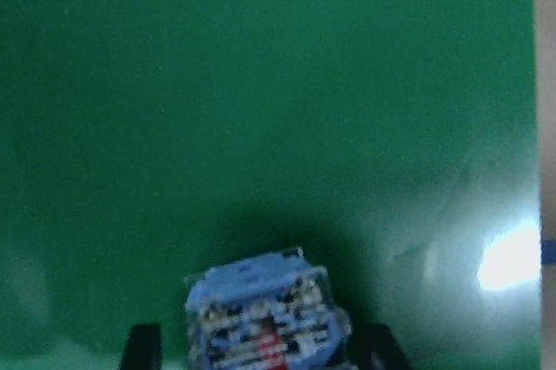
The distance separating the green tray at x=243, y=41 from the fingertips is 8.3 centimetres.
